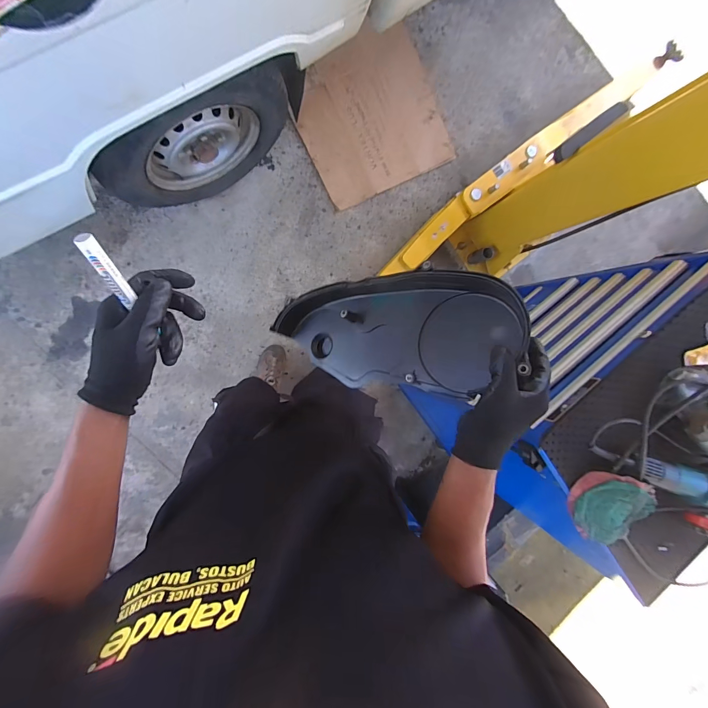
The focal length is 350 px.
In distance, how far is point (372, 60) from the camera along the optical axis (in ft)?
4.600

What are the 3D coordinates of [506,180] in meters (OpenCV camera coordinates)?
(0.598, -0.681, 1.357)

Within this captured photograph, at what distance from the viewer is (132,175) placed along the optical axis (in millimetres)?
986

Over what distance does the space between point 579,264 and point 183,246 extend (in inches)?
73.62

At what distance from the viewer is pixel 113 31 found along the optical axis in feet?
1.714

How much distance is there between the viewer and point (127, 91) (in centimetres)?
63.5

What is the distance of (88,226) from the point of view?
1.223 metres

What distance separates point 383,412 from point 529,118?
1467 millimetres

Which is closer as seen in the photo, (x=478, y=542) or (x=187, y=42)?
(x=478, y=542)

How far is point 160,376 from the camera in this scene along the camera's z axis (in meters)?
1.370

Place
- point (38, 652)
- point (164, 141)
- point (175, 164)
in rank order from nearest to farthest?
point (38, 652) < point (164, 141) < point (175, 164)

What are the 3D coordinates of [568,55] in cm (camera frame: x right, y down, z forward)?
(101.1, -140.4, 162.6)

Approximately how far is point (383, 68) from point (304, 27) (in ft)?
2.931

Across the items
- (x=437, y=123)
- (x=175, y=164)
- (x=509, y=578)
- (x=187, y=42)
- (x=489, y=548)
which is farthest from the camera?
(x=509, y=578)

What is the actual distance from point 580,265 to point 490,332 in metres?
1.640

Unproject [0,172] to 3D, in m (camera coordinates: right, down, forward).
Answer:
(-0.648, -0.332, 0.634)

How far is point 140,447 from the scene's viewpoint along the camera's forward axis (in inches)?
52.84

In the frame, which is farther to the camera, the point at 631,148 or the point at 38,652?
the point at 631,148

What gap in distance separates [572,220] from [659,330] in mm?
666

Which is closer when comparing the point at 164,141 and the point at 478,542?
the point at 478,542

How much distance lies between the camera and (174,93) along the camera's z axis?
699 millimetres

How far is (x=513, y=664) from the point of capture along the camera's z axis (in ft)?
0.789

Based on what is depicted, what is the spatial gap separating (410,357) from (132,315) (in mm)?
391
